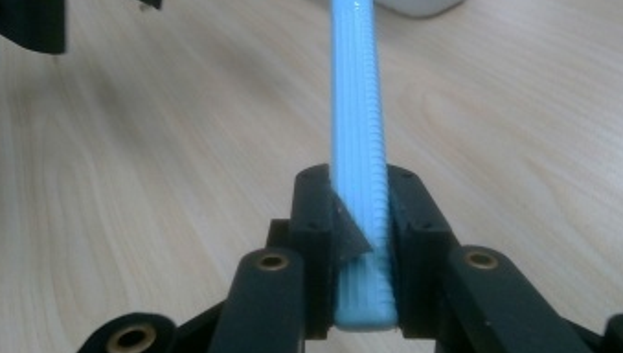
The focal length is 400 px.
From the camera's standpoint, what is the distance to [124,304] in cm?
16.4

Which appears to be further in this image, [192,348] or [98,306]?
[98,306]

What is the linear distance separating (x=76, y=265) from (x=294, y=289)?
0.155 meters

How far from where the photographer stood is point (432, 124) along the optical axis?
215 mm

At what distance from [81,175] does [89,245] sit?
0.160 ft

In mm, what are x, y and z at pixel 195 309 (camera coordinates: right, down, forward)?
(-46, 53, 160)

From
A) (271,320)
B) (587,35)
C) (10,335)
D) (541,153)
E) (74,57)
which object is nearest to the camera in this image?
(271,320)

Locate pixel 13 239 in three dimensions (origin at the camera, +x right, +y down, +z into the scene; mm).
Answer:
(-141, 30, 191)

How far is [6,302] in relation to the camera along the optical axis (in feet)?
0.558

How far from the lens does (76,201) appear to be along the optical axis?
8.00 inches

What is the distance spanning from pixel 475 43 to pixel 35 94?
0.295 m

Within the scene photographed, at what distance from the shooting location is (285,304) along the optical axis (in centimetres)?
6.0

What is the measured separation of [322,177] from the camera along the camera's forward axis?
97 mm

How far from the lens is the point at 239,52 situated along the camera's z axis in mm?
279

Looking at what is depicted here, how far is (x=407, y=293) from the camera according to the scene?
2.98 inches

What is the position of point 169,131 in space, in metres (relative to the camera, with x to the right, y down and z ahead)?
(-0.081, -0.026, 0.231)

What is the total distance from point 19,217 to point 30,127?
0.243 feet

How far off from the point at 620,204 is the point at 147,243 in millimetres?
210

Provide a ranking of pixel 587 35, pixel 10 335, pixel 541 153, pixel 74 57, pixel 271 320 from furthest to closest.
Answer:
pixel 74 57 > pixel 587 35 > pixel 541 153 > pixel 10 335 > pixel 271 320

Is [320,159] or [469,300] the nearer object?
[469,300]

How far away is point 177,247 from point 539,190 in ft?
0.543

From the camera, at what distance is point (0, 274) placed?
0.588ft
